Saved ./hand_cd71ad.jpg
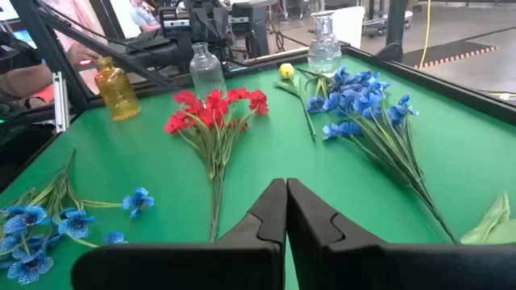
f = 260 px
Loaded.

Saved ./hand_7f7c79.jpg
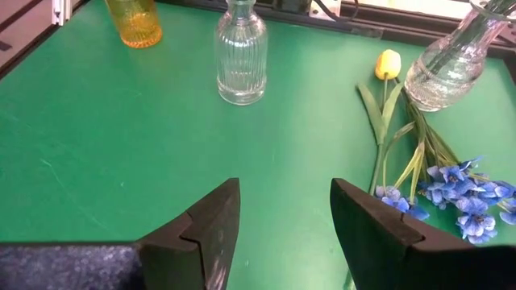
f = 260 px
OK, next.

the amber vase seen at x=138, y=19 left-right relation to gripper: left
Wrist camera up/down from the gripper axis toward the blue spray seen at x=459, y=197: down
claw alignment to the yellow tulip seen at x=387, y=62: right: 17 centimetres, up: 4 centimetres
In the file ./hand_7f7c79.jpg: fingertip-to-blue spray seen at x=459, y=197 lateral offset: right: 19 centimetres
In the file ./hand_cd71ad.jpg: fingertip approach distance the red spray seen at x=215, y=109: 31 centimetres
